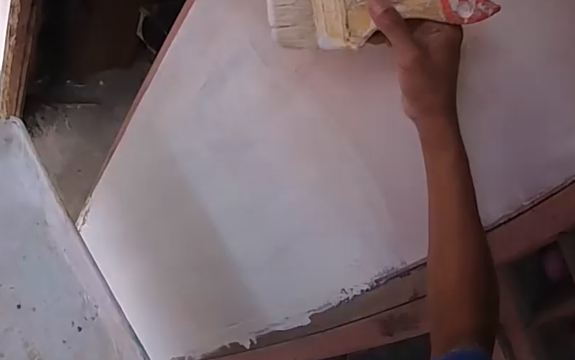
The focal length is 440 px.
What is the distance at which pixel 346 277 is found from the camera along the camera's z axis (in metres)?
0.637

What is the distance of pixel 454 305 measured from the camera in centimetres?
37.5

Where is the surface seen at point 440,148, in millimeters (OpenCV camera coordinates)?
(130, -24, 356)

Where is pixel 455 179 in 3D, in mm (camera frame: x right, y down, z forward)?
(145, 1, 358)

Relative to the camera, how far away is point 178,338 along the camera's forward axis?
1059mm

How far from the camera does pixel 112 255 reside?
1179mm

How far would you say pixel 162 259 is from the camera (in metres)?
0.985

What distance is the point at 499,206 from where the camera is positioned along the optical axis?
1.479ft

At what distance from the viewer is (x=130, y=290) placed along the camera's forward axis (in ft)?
3.812

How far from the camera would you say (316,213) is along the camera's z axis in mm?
638

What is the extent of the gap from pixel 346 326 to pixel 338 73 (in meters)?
0.387

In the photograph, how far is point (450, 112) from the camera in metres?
0.350

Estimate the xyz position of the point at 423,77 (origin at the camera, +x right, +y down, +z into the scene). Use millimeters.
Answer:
(112, -79, 336)
